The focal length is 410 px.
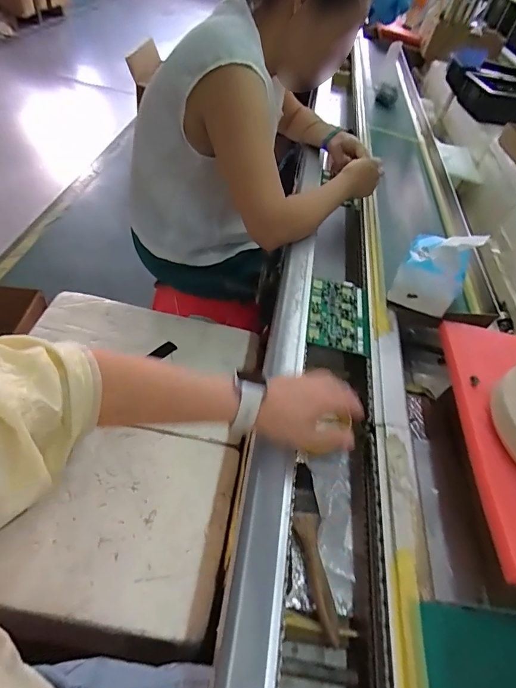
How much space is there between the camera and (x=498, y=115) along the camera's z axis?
1.350 metres

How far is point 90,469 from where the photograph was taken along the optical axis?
63.6cm

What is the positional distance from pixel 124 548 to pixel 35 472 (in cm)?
33.2

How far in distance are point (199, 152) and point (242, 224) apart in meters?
0.167

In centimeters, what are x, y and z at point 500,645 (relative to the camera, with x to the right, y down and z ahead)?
(21.6, 26.9, 36.6)

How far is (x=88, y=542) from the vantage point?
0.573 metres

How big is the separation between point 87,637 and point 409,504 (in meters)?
0.424

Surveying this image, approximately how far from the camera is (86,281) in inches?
60.80

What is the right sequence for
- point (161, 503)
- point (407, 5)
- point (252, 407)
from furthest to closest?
point (407, 5)
point (161, 503)
point (252, 407)

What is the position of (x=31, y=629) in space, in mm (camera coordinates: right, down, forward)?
(-276, 348, 500)

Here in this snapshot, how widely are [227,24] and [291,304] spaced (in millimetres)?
479

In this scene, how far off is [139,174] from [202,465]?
616 millimetres

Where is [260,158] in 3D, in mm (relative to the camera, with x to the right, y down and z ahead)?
(4, -355, 785)

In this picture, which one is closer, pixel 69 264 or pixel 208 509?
pixel 208 509

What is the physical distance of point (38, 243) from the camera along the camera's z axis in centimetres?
152.2

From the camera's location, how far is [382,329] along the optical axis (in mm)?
631

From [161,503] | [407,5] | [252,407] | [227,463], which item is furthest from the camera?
[407,5]

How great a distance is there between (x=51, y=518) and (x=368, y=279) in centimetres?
61.6

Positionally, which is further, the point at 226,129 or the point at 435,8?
the point at 435,8

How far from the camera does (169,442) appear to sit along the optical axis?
70.1 centimetres

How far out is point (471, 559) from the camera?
50.4 cm

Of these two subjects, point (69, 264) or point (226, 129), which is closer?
point (226, 129)

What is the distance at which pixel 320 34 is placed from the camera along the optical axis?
2.574 feet
